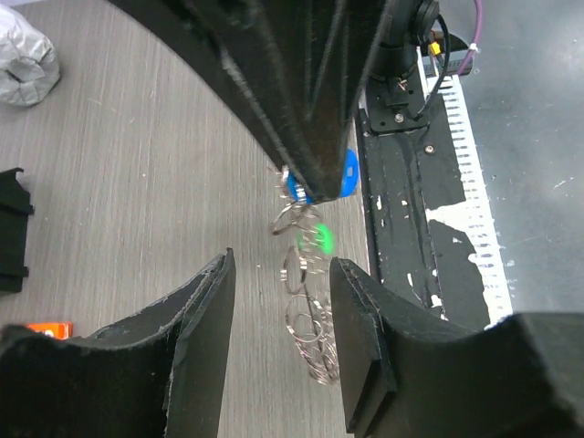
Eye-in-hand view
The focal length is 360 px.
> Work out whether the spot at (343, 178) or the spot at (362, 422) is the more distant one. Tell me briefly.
The more distant is the spot at (343, 178).
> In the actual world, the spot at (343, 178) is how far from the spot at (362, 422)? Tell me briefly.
I'd say 8.6 cm.
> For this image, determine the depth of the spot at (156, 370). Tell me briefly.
Somewhere near 6.0 cm.
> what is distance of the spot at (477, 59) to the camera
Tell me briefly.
Maybe 45.2 cm.
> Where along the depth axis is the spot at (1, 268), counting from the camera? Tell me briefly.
That's 43.7 cm.
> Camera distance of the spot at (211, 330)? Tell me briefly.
That's 10.5 cm.
